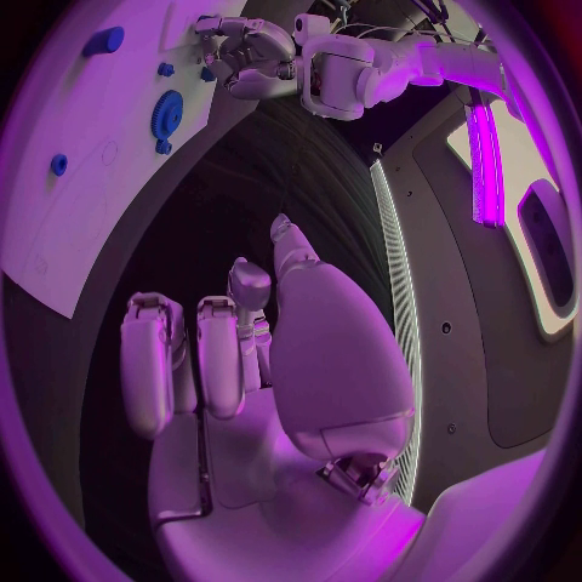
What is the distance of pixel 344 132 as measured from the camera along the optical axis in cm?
226.0

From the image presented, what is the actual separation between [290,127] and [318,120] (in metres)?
0.958

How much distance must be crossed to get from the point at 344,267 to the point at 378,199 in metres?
1.633

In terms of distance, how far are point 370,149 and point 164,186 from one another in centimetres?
333.9

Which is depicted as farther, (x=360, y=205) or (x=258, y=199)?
(x=360, y=205)

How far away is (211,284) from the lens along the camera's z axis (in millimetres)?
578

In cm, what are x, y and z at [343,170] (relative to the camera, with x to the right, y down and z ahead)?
(65.3, -110.1, 160.6)

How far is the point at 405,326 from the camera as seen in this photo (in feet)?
3.911

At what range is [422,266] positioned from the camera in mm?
1248

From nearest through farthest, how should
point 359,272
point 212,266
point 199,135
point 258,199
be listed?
point 199,135 < point 212,266 < point 258,199 < point 359,272

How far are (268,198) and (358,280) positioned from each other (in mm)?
763

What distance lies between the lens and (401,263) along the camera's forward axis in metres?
1.439

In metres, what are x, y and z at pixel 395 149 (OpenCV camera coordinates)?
(1.837, -1.900, 1.987)

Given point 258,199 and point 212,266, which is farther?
point 258,199

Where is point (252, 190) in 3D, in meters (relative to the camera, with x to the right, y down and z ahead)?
(-0.177, -0.423, 0.793)

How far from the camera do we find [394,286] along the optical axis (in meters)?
1.409

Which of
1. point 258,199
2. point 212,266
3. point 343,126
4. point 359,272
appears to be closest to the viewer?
point 212,266

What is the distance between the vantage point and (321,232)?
1027 millimetres

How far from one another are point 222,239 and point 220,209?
126 mm

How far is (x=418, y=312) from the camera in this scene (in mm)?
1161

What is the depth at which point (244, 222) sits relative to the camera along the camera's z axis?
2.373 feet

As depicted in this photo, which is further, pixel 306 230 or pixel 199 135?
pixel 306 230

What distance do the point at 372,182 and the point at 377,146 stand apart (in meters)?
0.708
